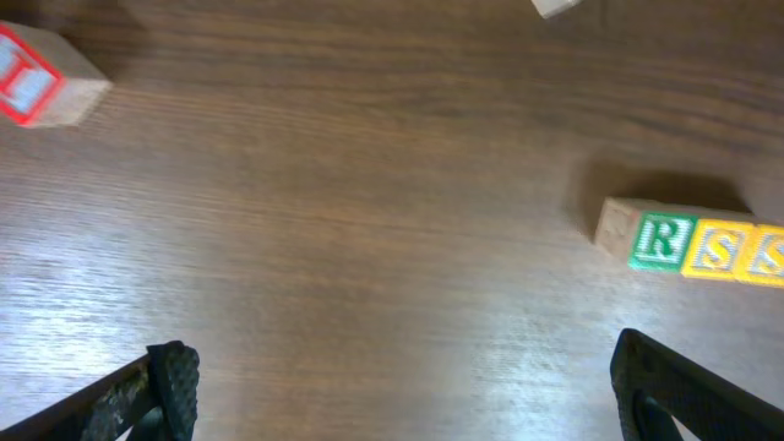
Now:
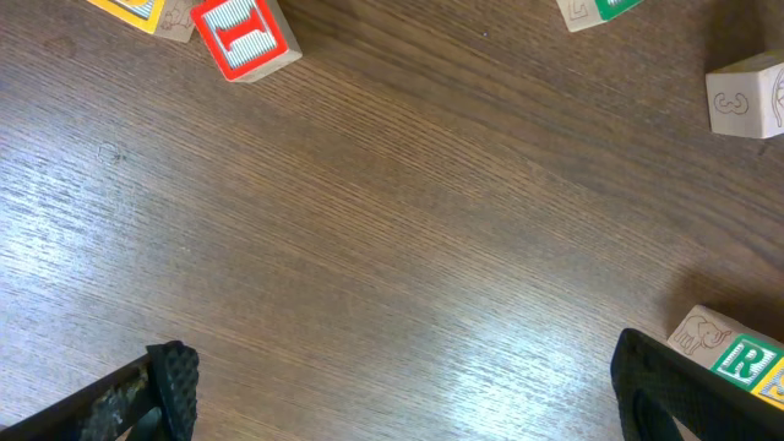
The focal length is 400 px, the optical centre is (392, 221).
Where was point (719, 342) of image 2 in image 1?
[630, 227]
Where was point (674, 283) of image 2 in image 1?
[574, 184]
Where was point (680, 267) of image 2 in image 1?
[574, 165]
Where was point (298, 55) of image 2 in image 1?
[102, 83]
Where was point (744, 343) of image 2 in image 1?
[650, 220]
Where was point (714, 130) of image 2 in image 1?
[543, 15]
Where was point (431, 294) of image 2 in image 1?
[333, 272]
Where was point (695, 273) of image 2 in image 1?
[592, 166]
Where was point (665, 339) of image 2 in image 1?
[592, 245]
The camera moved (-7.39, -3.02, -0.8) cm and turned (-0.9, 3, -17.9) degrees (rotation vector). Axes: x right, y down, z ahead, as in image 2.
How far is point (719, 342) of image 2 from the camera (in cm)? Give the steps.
Match in image 1: (630, 227)
Lens distortion: small
Without the rotation = (630, 227) rotated by (0.9, -3, 17.9) degrees = (591, 288)
Shift in x = 591 - 719 = -128 px
Pixels from centre = 591 - 392 = 199 px
Depth = (focal length · move right - pixels from centre · move ahead) / shift = (400 · (-7.39) - 199 · (-0.8)) / (-128) = (-2956 - (-159.2)) / (-128) = -2796.8 / (-128) = 21.9 cm
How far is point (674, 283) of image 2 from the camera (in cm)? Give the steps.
Match in image 1: (574, 184)
Lens distortion: small
Without the rotation = (574, 184) rotated by (0.9, -3, 17.9) degrees = (553, 232)
Shift in x = 553 - 674 = -121 px
Pixels from centre = 553 - 392 = 161 px
Depth = (focal length · move right - pixels from centre · move ahead) / shift = (400 · (-7.39) - 161 · (-0.8)) / (-121) = (-2956 - (-128.8)) / (-121) = -2827.2 / (-121) = 23.4 cm
